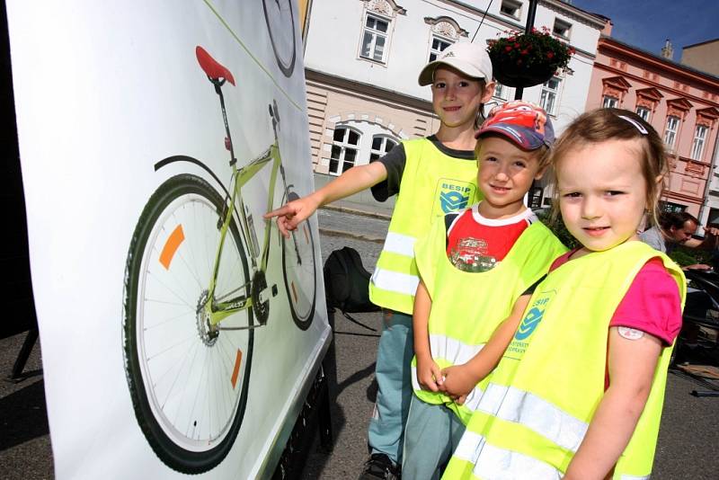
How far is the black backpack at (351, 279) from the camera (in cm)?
251.0
